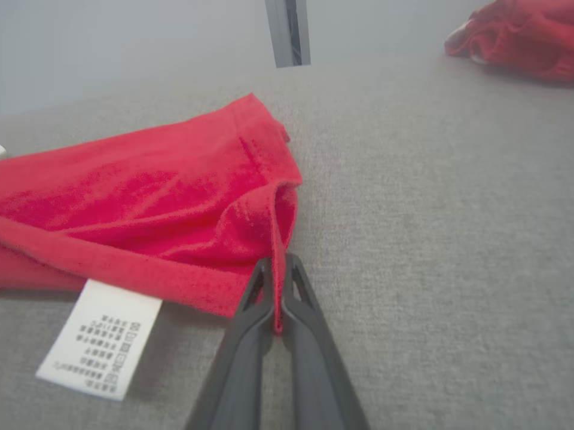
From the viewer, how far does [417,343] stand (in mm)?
96

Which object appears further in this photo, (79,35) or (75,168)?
(79,35)

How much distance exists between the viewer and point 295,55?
0.612 metres

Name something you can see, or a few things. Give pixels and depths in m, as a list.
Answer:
- garment (130,202): 0.144 m

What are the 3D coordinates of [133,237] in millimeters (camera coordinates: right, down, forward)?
(-67, 10, 125)

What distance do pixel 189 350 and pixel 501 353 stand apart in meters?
0.105

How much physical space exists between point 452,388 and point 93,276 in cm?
12.5

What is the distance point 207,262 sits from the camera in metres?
0.117

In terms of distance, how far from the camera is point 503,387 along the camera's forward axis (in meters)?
0.085

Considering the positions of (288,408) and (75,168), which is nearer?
(288,408)

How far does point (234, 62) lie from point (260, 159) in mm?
571

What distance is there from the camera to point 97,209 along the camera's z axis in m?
0.143

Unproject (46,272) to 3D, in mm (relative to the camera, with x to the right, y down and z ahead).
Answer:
(-106, 25, 122)

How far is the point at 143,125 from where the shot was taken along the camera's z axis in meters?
0.248

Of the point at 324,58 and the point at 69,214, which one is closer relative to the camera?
the point at 69,214

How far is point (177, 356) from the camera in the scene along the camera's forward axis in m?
0.104

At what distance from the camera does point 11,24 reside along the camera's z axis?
1.946 ft

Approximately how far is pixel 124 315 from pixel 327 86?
231 millimetres
